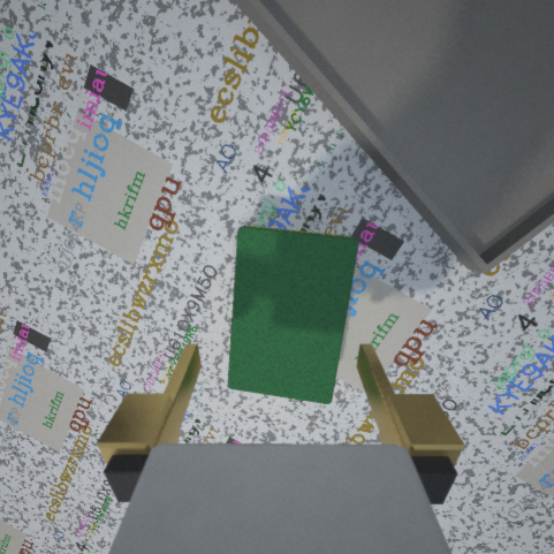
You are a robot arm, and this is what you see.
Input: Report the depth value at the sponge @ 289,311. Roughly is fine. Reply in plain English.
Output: The z-distance from the camera to the sponge @ 289,311 is 15 cm.
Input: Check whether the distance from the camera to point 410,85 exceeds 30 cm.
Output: no
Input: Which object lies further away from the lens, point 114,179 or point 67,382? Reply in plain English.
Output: Of point 114,179 and point 67,382, the one farther from the camera is point 67,382.
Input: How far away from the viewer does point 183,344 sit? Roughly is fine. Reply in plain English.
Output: Point 183,344 sits 19 cm from the camera.
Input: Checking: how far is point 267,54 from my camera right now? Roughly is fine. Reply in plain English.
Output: Point 267,54 lies at roughly 16 cm from the camera.
